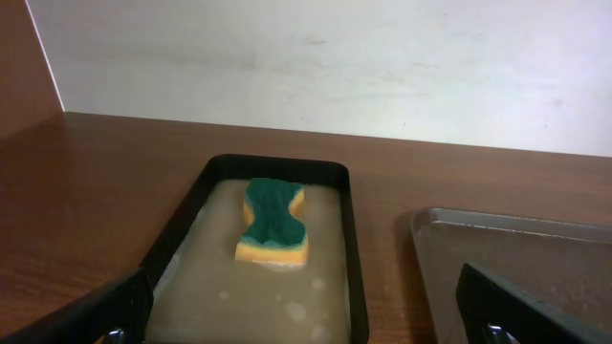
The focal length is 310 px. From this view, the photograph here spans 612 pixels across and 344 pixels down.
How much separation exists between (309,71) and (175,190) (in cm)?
31.8

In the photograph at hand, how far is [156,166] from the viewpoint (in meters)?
0.48

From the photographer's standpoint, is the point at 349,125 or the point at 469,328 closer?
the point at 469,328

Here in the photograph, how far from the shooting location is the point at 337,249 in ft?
1.11

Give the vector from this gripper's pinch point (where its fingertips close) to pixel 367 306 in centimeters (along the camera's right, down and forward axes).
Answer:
(5.7, 8.8, 18.8)

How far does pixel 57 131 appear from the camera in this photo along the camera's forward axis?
0.57m

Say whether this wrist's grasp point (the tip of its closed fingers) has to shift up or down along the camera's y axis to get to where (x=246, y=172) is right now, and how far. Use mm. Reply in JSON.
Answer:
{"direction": "up", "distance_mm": 35}

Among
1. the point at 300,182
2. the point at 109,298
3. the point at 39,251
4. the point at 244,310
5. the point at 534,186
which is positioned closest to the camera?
the point at 109,298

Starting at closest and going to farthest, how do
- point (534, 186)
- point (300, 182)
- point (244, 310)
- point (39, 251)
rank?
point (244, 310), point (39, 251), point (300, 182), point (534, 186)

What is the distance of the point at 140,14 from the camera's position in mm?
548

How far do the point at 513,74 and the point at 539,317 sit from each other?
24.12 inches

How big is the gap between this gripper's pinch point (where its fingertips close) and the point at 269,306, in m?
0.20

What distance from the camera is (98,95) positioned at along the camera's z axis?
630 mm

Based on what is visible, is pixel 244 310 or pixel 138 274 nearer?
pixel 138 274

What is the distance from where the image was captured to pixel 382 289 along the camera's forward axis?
0.30m

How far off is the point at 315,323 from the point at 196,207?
0.631ft

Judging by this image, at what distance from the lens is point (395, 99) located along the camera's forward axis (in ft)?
1.93

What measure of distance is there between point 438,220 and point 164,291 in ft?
1.05

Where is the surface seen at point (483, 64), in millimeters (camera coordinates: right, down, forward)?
(312, -192, 544)

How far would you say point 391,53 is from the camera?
54.6 cm

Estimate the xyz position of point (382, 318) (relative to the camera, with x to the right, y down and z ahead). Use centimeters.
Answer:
(6.8, 12.9, 27.3)

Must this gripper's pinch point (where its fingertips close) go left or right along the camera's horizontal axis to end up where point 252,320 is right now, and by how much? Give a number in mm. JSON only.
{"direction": "left", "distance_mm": 44}

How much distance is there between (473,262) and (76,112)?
0.78 meters

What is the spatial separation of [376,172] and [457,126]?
228 mm

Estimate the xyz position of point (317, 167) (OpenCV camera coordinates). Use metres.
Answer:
(0.016, -0.008, 0.429)

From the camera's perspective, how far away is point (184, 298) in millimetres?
270
